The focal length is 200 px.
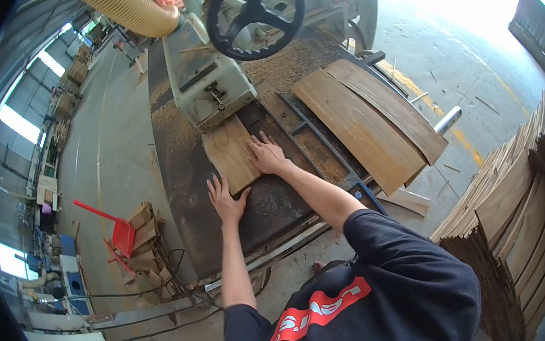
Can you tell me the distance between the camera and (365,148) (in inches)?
21.46

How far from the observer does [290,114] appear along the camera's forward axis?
0.69m

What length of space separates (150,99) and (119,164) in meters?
1.86

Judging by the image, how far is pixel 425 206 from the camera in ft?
3.87

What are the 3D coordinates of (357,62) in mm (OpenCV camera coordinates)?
(342, -443, 695)

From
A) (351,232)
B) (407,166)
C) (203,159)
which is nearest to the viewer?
(351,232)

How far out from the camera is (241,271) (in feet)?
1.45

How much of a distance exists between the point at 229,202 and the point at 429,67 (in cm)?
226.6

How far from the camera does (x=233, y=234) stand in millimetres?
532

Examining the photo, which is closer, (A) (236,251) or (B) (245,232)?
(A) (236,251)

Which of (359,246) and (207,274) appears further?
(207,274)

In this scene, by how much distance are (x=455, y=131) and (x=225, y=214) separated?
6.094 feet

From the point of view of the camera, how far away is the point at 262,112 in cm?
76.2

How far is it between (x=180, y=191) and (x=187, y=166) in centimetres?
10.7

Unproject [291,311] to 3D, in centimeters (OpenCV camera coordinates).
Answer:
(3.0, 25.9, 30.6)

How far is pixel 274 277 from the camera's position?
4.386ft

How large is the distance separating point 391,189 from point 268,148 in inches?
15.03

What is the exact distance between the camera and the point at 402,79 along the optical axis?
1489mm

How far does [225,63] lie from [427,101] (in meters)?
1.75

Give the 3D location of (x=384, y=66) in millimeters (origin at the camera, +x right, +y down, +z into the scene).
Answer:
(1093, -1039, 1602)

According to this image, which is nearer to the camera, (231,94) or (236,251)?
(236,251)

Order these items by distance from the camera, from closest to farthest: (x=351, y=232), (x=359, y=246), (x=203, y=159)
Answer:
(x=359, y=246)
(x=351, y=232)
(x=203, y=159)

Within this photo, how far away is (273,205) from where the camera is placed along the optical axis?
0.62 meters
